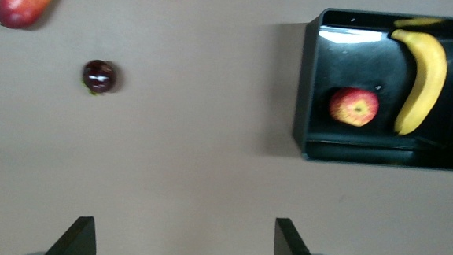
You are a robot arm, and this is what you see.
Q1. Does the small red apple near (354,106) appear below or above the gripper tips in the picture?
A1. above

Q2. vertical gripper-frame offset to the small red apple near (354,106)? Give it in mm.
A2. 51 mm up

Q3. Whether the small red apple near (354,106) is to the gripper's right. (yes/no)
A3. yes

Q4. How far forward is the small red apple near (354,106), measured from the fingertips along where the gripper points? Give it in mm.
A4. 355 mm

